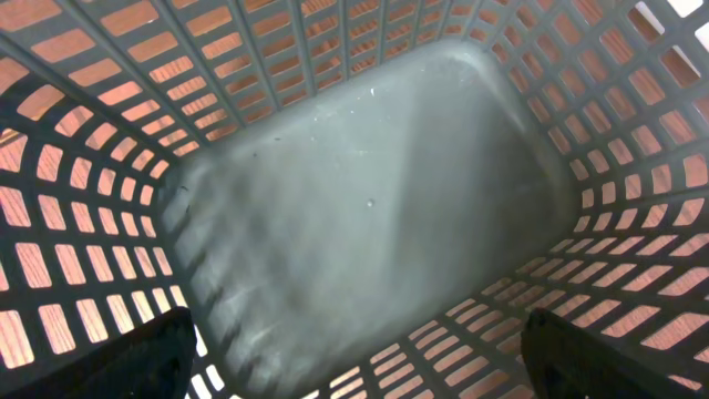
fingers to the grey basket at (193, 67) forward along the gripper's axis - 171 millimeters
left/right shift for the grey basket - left 104 millimeters
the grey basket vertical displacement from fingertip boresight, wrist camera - up 48 millimeters
